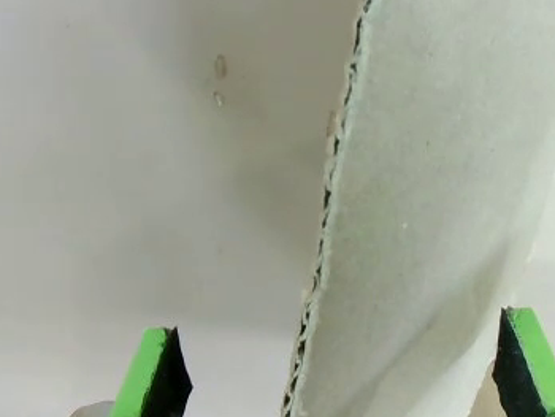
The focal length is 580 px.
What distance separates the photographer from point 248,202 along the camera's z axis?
0.277 meters

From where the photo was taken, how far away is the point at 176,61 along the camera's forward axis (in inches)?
9.75

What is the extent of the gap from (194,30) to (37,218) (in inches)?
4.89

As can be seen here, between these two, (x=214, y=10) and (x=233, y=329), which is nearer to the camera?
(x=214, y=10)

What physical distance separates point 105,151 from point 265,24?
0.096m

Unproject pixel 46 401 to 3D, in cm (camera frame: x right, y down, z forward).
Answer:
(-14.4, 12.3, 32.9)

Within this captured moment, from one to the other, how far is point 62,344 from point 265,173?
0.157m

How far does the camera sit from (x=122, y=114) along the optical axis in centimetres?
25.7

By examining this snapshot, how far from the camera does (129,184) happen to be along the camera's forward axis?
10.66 inches

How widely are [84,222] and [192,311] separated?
7.4cm

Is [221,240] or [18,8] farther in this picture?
[221,240]

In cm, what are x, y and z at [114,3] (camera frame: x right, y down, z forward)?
(-7.2, -8.9, 23.6)

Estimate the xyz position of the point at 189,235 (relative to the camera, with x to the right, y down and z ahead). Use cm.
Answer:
(-4.4, 1.4, 28.3)

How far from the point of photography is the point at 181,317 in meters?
0.304

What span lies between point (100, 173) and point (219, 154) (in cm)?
5.9

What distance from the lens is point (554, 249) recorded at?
0.966 ft

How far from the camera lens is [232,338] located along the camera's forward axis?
311 millimetres

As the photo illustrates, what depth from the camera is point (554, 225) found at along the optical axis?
28.8cm

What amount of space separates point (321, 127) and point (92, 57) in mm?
110

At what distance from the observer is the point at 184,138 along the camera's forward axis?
0.861 ft

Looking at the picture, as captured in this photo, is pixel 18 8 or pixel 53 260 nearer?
pixel 18 8
